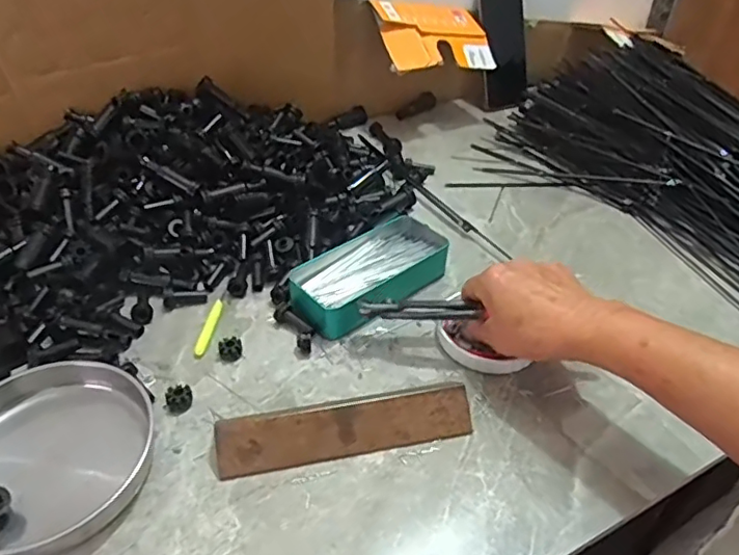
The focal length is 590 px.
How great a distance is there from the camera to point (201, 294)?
1.778 ft

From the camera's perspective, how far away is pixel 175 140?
0.619m

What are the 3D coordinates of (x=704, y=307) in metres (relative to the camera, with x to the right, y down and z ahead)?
(0.320, 0.028, 0.561)

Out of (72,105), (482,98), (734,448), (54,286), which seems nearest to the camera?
(734,448)

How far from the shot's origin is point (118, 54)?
66.1cm

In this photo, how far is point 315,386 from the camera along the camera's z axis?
466 mm

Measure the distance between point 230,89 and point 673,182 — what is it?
0.555m

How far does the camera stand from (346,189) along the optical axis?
654mm

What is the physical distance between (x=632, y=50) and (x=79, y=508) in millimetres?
867

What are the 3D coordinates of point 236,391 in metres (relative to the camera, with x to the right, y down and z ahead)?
(-0.105, 0.089, 0.460)

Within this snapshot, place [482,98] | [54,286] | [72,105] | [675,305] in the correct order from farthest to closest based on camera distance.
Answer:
1. [482,98]
2. [72,105]
3. [675,305]
4. [54,286]

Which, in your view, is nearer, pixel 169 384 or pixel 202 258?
pixel 169 384

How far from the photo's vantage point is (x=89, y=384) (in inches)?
16.78

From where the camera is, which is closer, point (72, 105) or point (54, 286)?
point (54, 286)

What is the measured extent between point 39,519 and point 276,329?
0.218 metres

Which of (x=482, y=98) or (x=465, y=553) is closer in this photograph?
(x=465, y=553)

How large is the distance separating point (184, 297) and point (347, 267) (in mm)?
152

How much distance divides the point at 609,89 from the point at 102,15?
60.9cm

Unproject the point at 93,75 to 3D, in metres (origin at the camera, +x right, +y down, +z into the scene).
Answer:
(-0.312, -0.228, 0.662)

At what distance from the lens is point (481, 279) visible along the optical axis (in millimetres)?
453

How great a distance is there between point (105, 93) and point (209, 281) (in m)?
0.296

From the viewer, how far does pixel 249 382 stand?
467 millimetres

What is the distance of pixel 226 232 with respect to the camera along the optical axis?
583mm
